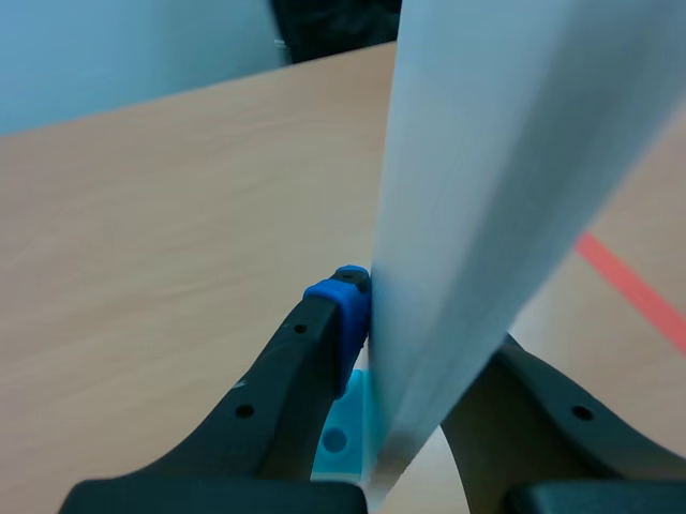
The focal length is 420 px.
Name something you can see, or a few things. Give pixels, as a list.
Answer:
- card (504, 161)

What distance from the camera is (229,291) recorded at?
27.4 centimetres

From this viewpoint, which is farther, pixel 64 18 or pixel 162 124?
pixel 64 18

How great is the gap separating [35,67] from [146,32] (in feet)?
0.628

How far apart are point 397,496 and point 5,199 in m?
0.378

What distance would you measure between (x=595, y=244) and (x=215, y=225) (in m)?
0.267

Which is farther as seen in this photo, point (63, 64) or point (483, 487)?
point (63, 64)

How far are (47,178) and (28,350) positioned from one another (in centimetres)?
17.7

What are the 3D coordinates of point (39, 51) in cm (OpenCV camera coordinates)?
(-45.1, -31.3, 61.1)

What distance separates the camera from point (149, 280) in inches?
11.20

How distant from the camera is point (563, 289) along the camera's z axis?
0.856 feet

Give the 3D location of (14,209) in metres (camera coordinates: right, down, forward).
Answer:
(-0.269, -0.046, 0.337)

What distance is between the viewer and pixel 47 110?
656mm

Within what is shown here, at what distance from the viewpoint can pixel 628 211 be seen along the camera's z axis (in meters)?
0.299

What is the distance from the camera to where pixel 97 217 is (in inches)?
12.83

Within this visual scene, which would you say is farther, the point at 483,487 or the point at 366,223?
the point at 366,223

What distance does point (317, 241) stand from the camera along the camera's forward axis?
298 mm

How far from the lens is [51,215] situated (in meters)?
0.330
